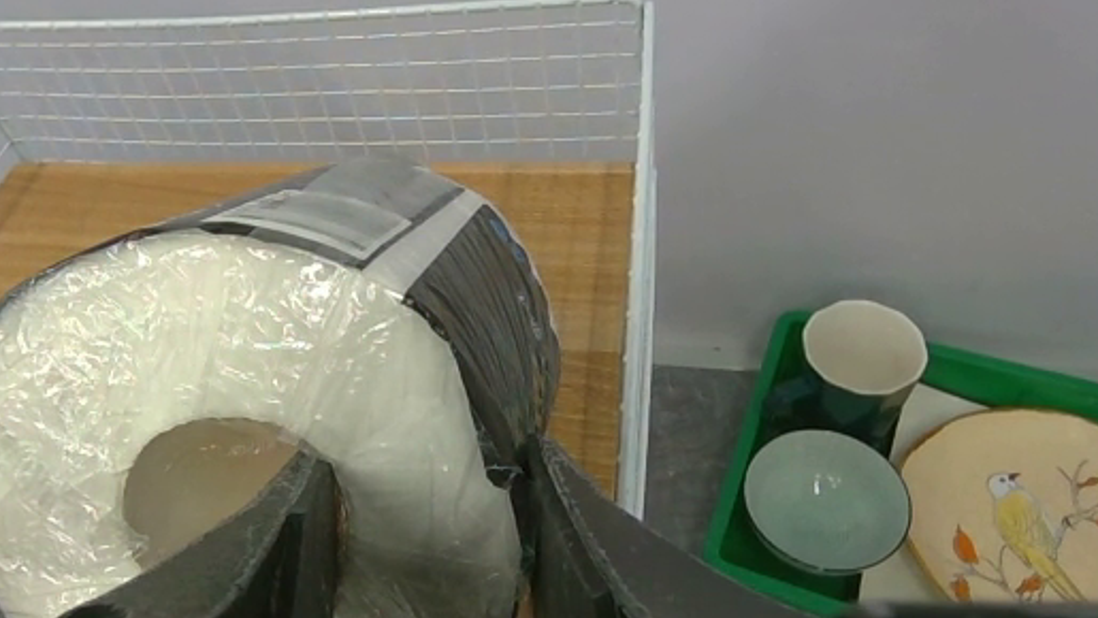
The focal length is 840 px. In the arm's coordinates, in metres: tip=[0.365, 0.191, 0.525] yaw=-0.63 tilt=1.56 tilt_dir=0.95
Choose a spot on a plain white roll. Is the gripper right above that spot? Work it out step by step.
Plain white roll: at (160, 331)
Where the gripper would land: (433, 454)
Gap right in the picture ≈ -0.035 m
Gap up in the picture ≈ 0.003 m
Picture right, in the arm's axes = (cos(yaw), sin(yaw)) = (cos(-0.63), sin(-0.63)) = (0.808, -0.589)
Picture up, in the arm's axes = (-sin(yaw), cos(yaw)) = (0.589, 0.808)
Move = gap right × picture right + gap up × picture up = -0.035 × (0.808, -0.589) + 0.003 × (0.589, 0.808) = (-0.027, 0.023) m
Target = tip + move = (0.365, 0.191) + (-0.027, 0.023) = (0.338, 0.214) m
Distance to move = √((-0.027)² + 0.023²) = 0.035 m
Lined up (within 0.02 m)? 0.035 ≥ 0.02, so no
